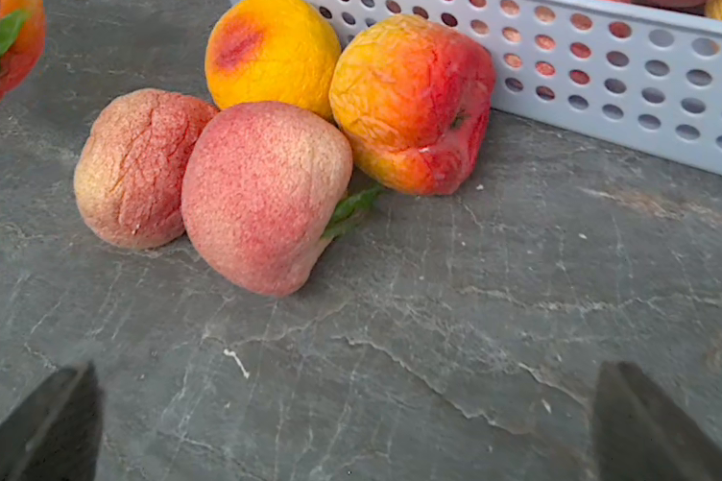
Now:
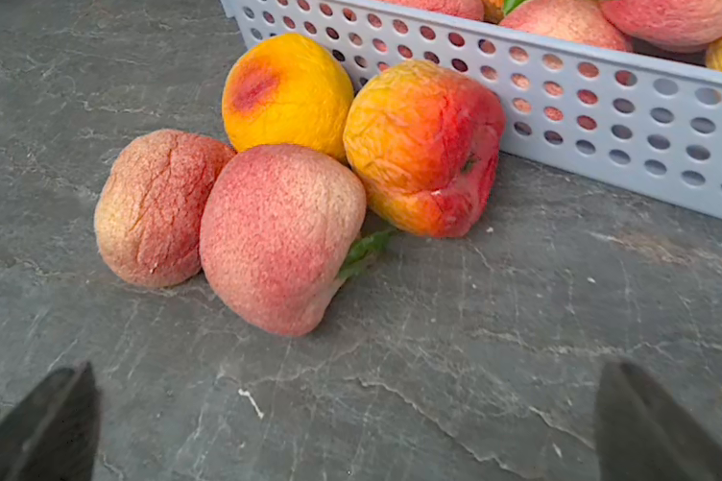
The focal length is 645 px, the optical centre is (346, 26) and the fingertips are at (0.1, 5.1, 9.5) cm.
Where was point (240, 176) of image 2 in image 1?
[221, 134]
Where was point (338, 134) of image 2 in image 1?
[324, 92]
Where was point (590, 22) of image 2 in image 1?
out of view
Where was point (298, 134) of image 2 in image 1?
[282, 92]
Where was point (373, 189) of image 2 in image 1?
[360, 147]
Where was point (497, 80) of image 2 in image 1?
[488, 34]
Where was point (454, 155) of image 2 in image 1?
[442, 111]
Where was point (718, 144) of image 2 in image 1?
[714, 96]
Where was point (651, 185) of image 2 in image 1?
[644, 140]
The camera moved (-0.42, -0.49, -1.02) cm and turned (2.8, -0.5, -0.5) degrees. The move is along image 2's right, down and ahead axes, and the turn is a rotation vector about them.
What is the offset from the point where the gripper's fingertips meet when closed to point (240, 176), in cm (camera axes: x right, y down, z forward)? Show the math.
Match in image 1: (221, 134)
Lens distortion: small
With the camera's turn undone = (221, 134) rotated by (-2.8, 0.5, 0.5) degrees = (225, 165)
Parallax in x = 225 - 240 = -15 px
Pixels from centre = 225 - 346 = -121 px
Depth = (focal length * move right - pixels from centre * move ahead) / parallax = (645 * (-0.42) - (-121) * (-1.02)) / (-15) = (-270.9 - 123.42) / (-15) = -394.32 / (-15) = 26.3 cm
Right of the camera ≈ -4.3 cm
Down from the camera ≈ 5.7 cm
From the fingertips = (right, down, depth) - fingertips = (-4.3, 5.7, 26.3) - (0.1, 5.1, 9.5) = (-4.4, 0.6, 16.8) cm
Between the fingers? no
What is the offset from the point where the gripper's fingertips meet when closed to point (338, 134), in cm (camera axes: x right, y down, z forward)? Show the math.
Match in image 1: (324, 92)
Lens distortion: small, but non-square pixels can throw off triangulation
Estimated depth ≈ 31.1 cm
Right of the camera ≈ -0.4 cm
Down from the camera ≈ 4.9 cm
From the fingertips = (right, down, depth) - fingertips = (-0.4, 4.9, 31.1) - (0.1, 5.1, 9.5) = (-0.5, -0.2, 21.6) cm
Between the fingers? no
